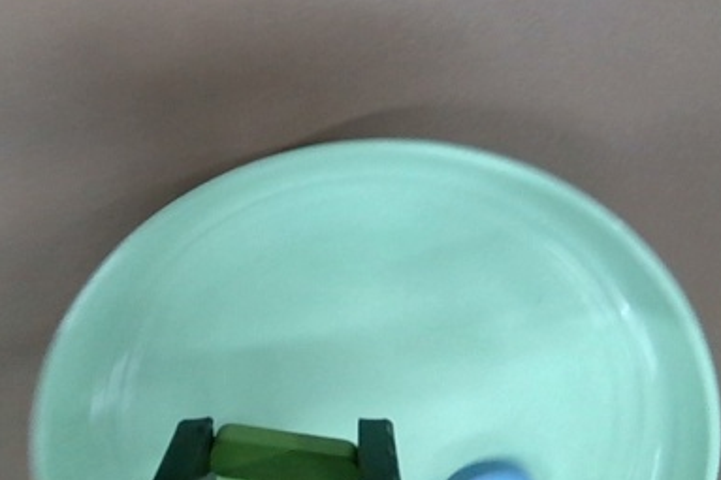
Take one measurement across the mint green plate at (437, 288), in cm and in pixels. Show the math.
Real size ≈ 17.8 cm
Edge pixels: (60, 327), (713, 377)
Size in pixels = √((713 - 60)² + (377 - 327)²) = 655 px
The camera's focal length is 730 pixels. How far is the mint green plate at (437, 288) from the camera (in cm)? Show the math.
Depth = focal length · real size / size in pixels = 730 · 17.8 / 655 = 19.8 cm
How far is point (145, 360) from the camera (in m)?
0.220
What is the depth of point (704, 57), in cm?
20.2
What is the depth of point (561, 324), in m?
0.219
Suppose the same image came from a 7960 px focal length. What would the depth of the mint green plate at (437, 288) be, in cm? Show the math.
Depth = focal length · real size / size in pixels = 7960 · 17.8 / 655 = 216.3 cm
